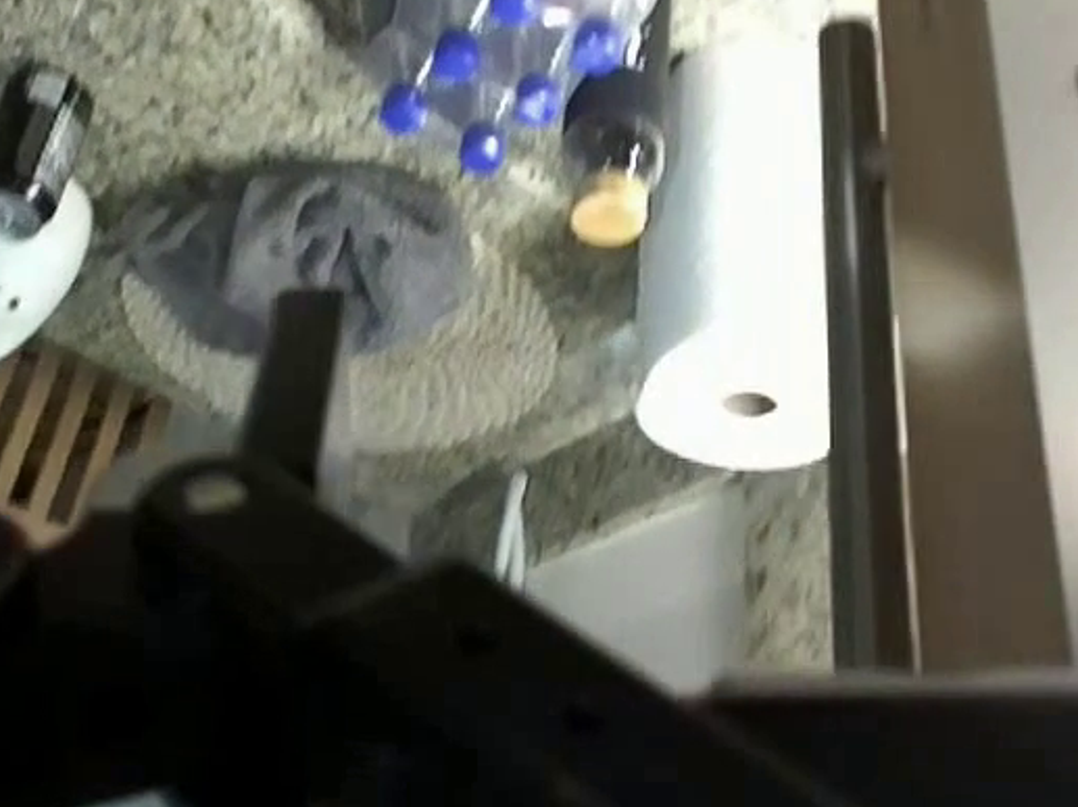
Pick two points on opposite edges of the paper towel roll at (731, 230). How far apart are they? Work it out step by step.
Physical size ≈ 32.6 cm
Edges: (731, 44), (731, 468)
Size in pixels = 468 - 44 = 424 px
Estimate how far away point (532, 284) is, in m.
1.260
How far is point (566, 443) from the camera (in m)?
1.453
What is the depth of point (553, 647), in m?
0.091
